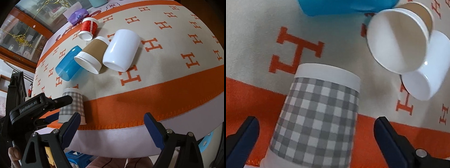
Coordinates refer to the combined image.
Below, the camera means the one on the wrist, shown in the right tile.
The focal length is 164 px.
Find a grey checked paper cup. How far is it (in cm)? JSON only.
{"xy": [315, 129], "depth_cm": 9.5}
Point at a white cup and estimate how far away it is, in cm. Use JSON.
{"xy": [432, 68], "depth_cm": 15.9}
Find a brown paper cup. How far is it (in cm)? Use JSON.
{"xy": [397, 38], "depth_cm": 14.7}
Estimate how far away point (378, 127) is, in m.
0.105
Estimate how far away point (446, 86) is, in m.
0.271
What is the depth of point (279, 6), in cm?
14.1
